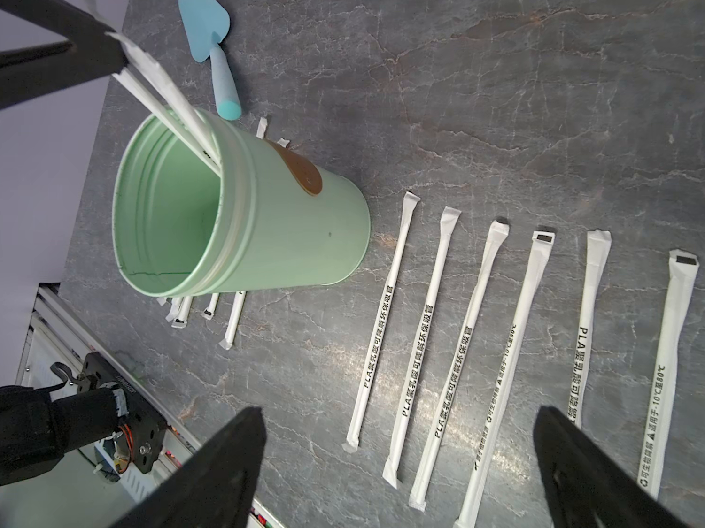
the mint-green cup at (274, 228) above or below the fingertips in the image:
Above
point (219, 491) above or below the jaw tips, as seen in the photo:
Below
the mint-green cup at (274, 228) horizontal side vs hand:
Left
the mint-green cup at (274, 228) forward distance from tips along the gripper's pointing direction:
12 centimetres
